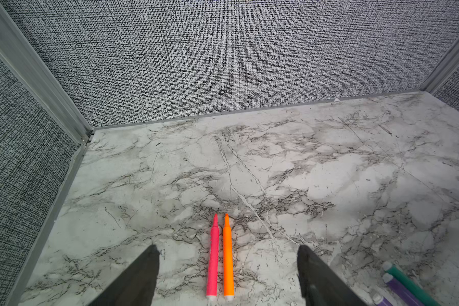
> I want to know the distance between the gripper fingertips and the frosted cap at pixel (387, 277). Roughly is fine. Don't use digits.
thirty-three centimetres
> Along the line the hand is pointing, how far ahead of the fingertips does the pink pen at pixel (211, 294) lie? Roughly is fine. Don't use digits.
eight centimetres
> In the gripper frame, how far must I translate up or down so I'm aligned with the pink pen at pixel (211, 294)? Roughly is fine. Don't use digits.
nineteen centimetres down
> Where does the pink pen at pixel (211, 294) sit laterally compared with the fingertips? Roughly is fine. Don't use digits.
two centimetres left
